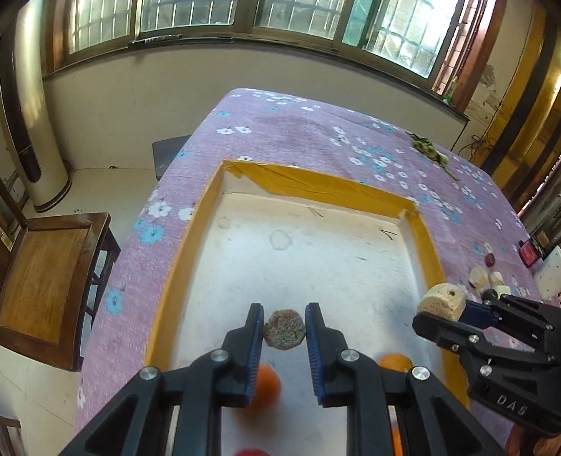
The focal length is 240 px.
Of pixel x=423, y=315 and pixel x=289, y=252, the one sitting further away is pixel x=289, y=252.
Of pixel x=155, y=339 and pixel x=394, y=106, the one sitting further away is pixel x=394, y=106.
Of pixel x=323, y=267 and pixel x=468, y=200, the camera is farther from pixel x=468, y=200.
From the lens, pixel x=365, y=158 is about 0.380 m away.
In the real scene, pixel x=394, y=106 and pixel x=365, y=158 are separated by 0.992 m, point to point.
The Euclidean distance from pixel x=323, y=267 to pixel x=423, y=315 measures 0.104 m.
